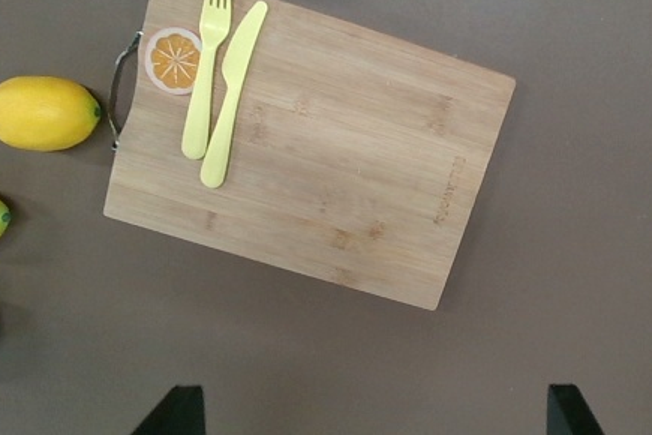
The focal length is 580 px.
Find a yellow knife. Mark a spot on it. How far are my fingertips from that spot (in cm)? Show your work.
Where the fingertips would meet: pixel (377, 397), depth: about 16.4 cm
Yellow knife: pixel (237, 57), depth: about 50.7 cm
Ahead = object depth - fingertip depth = 50.7 - 16.4 = 34.3 cm
Right of the fingertips: about -14.4 cm
Down from the fingertips: about -16.7 cm
Straight-line distance = sqrt(ahead^2 + right^2 + down^2) = sqrt(34.3^2 + (-14.4)^2 + (-16.7)^2) = 40.8 cm
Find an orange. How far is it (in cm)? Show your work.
Position in the image: (171, 59)
Opposite edges: (164, 90), (178, 28)
Span in the image = sqrt((178 - 164)^2 + (90 - 28)^2) = 64 px
Physical span: about 5.5 cm
Distance = focal length * physical span / span in the image = 580 * 5.5 / 64 = 49.8 cm
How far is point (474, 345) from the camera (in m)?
0.587
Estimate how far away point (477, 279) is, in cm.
57.3
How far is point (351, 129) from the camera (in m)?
0.528
